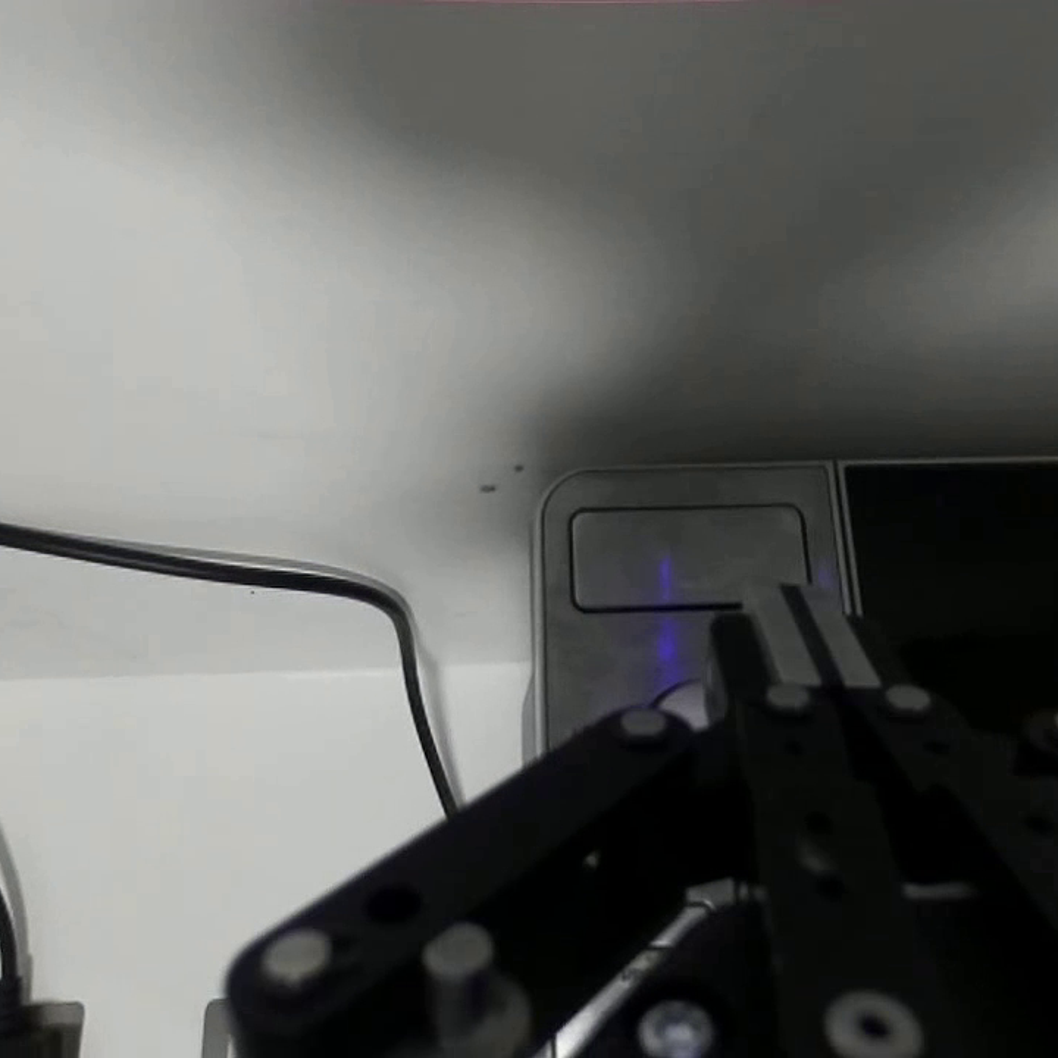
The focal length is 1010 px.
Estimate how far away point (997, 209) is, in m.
0.191
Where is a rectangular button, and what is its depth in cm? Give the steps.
Pixel: (669, 556)
Edges: (573, 561), (806, 554)
Size in the image = √((806 − 573)² + (561 − 554)²) = 233 px
Real size ≈ 6.0 cm
Depth = focal length × real size / size in the image = 1010 × 6.0 / 233 = 26.0 cm
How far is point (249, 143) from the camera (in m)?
0.166
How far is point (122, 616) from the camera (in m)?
0.438
